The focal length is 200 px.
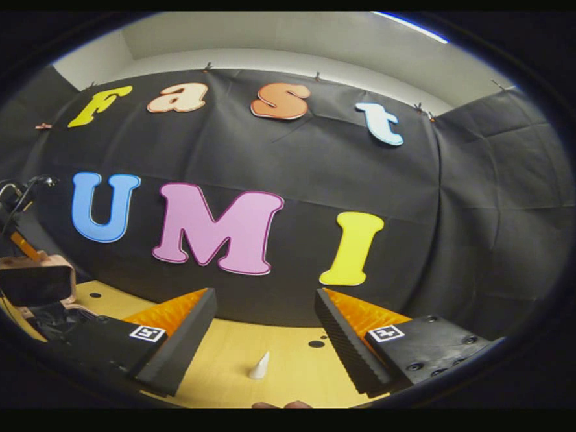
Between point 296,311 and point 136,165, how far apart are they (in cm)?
82.8

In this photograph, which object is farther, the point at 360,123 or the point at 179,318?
the point at 360,123

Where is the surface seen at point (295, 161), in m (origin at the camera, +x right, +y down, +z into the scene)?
(0.026, -0.192, 0.593)

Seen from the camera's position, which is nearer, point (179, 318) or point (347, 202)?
point (179, 318)

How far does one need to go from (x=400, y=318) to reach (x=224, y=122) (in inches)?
26.91

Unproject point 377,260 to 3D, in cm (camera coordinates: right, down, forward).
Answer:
(33.0, 17.6, 64.2)

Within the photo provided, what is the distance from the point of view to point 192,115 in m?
0.53

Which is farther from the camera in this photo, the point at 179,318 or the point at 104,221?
the point at 104,221

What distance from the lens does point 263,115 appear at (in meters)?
0.58

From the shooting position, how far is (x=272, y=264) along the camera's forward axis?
0.59m

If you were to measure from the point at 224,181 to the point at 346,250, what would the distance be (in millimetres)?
460

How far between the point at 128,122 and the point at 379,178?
1.01 m

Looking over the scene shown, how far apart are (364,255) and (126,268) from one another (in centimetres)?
89.1

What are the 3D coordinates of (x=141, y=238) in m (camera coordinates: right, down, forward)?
(-0.500, 0.082, 0.531)

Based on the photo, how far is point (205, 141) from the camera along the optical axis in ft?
1.79

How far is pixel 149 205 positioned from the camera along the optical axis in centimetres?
52.7

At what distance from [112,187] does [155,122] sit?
0.32 metres

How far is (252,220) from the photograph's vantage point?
57.5cm

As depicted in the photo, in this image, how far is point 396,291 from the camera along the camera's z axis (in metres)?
0.67

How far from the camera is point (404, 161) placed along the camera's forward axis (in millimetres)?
653

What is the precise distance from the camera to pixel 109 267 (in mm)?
508
